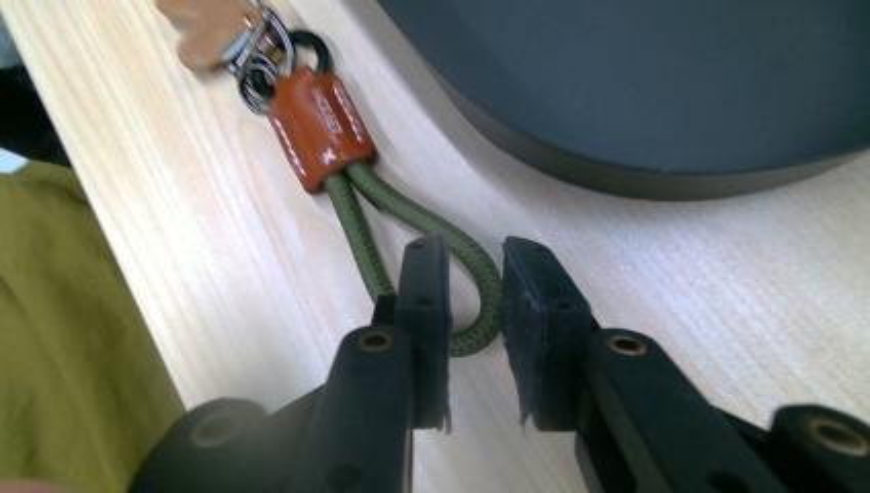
The width across the orange leather tag seen at (321, 132) works out to 2.5 centimeters.
